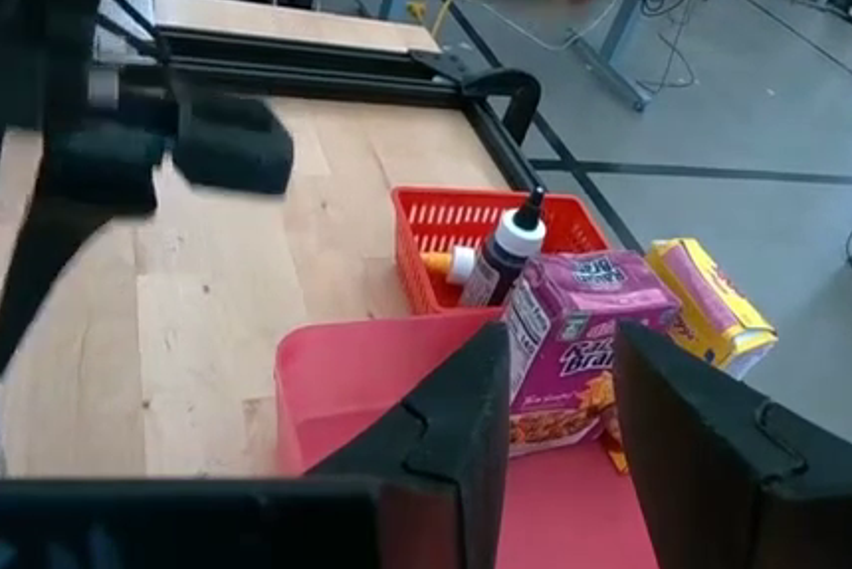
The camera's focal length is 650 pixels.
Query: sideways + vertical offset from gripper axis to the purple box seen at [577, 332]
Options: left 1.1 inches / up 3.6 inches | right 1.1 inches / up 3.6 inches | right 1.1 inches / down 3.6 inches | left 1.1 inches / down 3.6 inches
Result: right 1.1 inches / down 3.6 inches
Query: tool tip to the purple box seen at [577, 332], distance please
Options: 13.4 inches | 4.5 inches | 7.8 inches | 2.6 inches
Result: 7.8 inches
